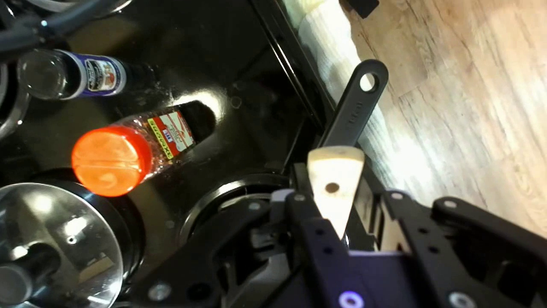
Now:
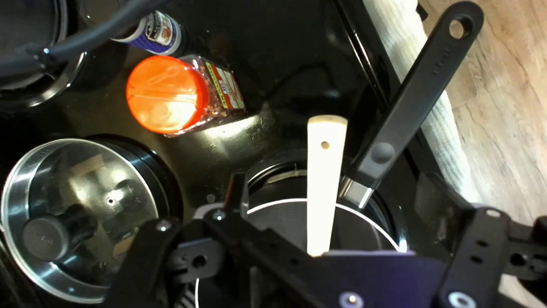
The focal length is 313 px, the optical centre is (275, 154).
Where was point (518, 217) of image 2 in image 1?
[466, 189]
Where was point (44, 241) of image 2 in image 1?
[8, 289]
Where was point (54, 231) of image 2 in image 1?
[16, 277]
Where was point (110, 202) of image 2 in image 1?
[71, 240]
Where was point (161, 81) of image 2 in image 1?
[103, 152]
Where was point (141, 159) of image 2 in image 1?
hidden
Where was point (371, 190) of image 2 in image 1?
hidden
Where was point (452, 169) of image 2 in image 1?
[388, 176]
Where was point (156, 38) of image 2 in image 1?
[100, 88]
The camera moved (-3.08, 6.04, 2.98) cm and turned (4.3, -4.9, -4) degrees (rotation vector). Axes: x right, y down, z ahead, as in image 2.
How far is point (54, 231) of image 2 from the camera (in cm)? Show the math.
In image 1: (16, 277)
Lens distortion: small
Without the rotation = (16, 277) rotated by (-4.3, 4.9, 4) degrees = (43, 279)
Shift in y = 279 - 231 = 48 px
Pixels from centre = 279 - 154 = 125 px
Depth = (focal length * move down - pixels from centre * move ahead) / shift = (313 * 6.04 - 125 * 2.98) / 48 = (1890.52 - 372.5) / 48 = 1518.02 / 48 = 31.6 cm
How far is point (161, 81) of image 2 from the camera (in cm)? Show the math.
In image 1: (103, 152)
Lens distortion: small
Without the rotation = (103, 152) rotated by (-4.3, 4.9, 4) degrees = (136, 164)
Shift in y = 164 - 81 = 83 px
Pixels from centre = 164 - 154 = 10 px
Depth = (focal length * move down - pixels from centre * move ahead) / shift = (313 * 6.04 - 10 * 2.98) / 83 = (1890.52 - 29.8) / 83 = 1860.72 / 83 = 22.4 cm
